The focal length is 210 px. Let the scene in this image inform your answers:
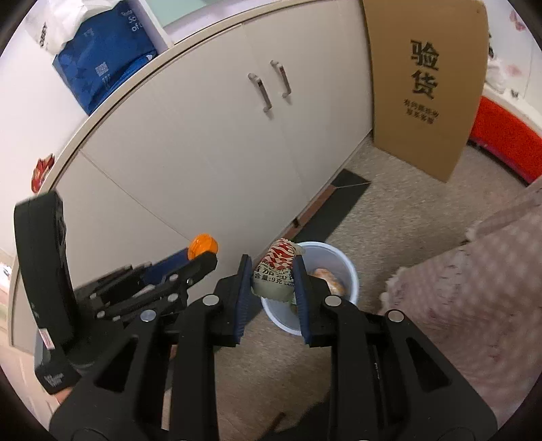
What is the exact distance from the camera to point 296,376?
55.9cm

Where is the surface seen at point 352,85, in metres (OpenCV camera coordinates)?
(0.290, -0.446, 0.624)

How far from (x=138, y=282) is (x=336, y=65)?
0.699 meters

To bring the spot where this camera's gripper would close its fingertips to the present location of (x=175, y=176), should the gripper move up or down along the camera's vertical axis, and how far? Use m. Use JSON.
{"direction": "up", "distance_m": 0.102}

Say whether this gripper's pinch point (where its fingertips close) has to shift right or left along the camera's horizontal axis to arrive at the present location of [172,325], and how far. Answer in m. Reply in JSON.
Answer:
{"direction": "left", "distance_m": 0.039}

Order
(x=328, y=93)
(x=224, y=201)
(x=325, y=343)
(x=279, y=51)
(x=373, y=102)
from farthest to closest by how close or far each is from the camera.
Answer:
(x=373, y=102) > (x=328, y=93) > (x=224, y=201) > (x=279, y=51) > (x=325, y=343)

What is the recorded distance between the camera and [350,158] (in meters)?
0.934

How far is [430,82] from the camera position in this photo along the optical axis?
46.1 cm

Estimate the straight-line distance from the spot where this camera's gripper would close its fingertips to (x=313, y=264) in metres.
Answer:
0.546

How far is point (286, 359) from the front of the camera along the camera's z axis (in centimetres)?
60.5

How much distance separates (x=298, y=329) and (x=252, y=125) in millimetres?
495

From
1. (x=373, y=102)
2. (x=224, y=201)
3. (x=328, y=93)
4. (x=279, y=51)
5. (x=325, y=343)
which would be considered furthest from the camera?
(x=373, y=102)

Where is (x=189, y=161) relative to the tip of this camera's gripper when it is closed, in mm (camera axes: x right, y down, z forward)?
(-168, -132, 263)

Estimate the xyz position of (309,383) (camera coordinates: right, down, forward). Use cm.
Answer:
(13.0, 60.7, 53.3)

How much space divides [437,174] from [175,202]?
1.025 meters

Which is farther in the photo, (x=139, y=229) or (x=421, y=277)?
(x=139, y=229)

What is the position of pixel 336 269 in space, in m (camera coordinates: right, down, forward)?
(0.189, 0.179, 0.578)

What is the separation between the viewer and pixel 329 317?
0.071 metres

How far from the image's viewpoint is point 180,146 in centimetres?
36.0

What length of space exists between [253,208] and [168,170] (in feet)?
0.961

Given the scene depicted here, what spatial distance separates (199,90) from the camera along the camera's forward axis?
0.323 m

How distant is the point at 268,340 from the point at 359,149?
0.960m

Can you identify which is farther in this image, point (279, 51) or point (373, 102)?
point (373, 102)

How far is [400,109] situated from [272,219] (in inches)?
26.79

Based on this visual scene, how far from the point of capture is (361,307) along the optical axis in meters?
0.623

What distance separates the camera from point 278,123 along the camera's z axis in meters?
0.502

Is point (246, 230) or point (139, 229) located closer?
point (139, 229)
